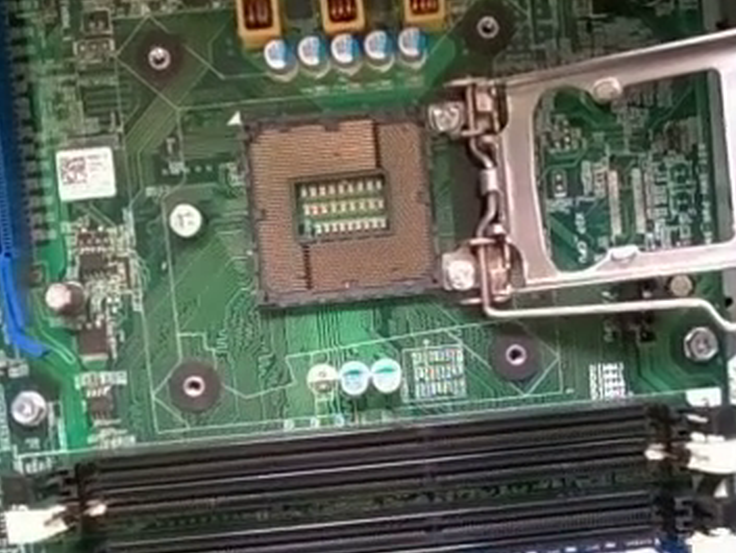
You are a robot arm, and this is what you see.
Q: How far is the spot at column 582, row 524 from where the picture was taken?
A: 0.18 metres
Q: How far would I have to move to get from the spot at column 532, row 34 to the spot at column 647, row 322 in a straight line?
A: 0.07 metres
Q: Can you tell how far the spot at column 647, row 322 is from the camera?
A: 0.19 metres
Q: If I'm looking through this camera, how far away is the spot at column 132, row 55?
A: 0.19 metres
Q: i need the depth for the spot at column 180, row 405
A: 0.19 metres
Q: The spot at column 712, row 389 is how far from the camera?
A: 0.19 metres
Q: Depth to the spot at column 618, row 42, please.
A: 0.19 metres
